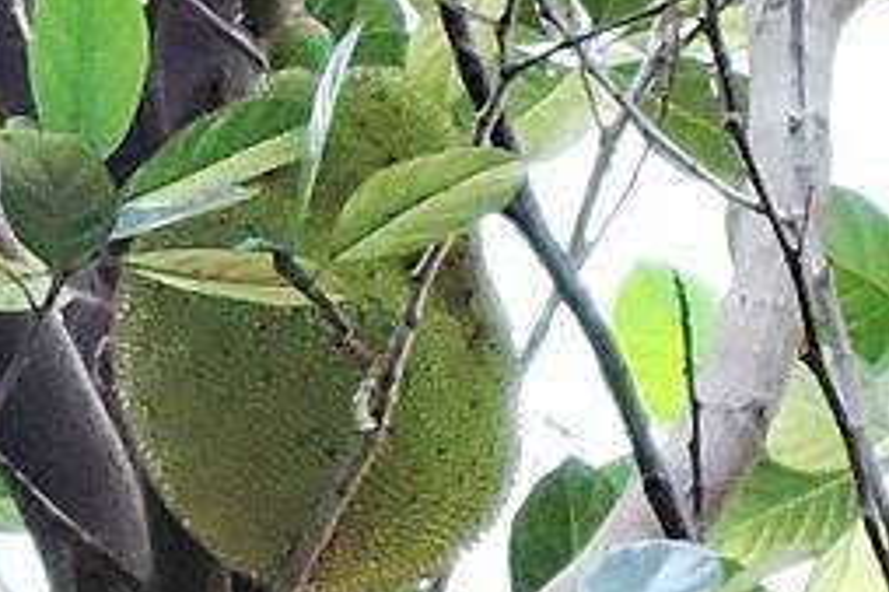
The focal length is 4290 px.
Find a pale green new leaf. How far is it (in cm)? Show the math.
Position in the image: (425, 201)
Edges: (334, 239), (519, 162)
Size in pixels = √((519 − 334)² + (239 − 162)²) = 200 px
Actual size ≈ 10.0 cm
Depth = focal length × actual size / size in pixels = 4290 × 10.0 / 200 = 214.5 cm
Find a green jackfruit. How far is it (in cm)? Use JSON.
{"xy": [299, 390], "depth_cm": 267.8}
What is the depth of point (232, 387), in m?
2.672
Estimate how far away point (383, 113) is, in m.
2.667
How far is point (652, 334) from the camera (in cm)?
303.6
